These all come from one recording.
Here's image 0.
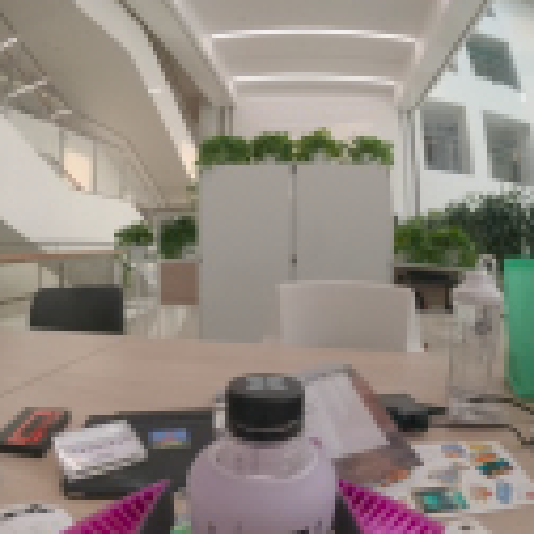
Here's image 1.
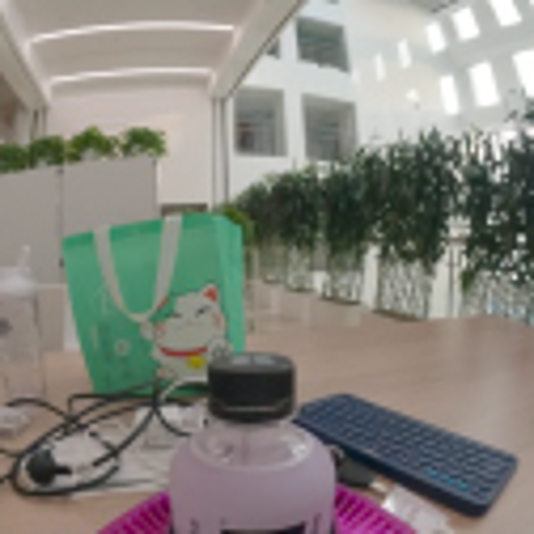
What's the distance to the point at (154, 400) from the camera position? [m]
about 0.42 metres
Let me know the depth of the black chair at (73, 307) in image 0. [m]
about 1.39 metres
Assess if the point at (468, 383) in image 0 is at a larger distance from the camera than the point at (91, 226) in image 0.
no
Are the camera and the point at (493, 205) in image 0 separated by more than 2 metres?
yes
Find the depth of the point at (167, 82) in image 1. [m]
about 7.63 metres
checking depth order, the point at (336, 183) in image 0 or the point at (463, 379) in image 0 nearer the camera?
the point at (463, 379) in image 0
